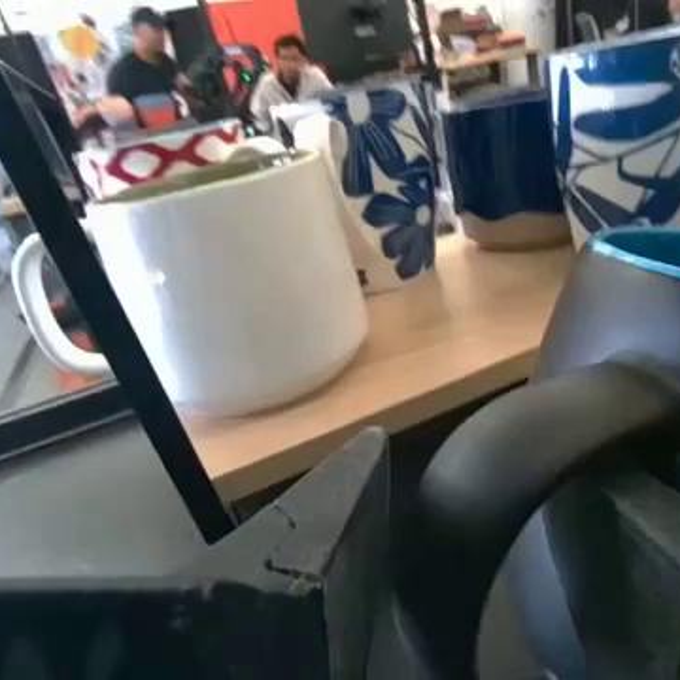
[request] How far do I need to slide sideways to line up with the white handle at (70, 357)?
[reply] 6 inches left.
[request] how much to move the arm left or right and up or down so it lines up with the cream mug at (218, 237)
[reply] 3 inches left and 1 inch up.
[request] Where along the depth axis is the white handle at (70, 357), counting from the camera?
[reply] 10 inches.
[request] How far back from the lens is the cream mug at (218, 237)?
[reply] 8 inches.
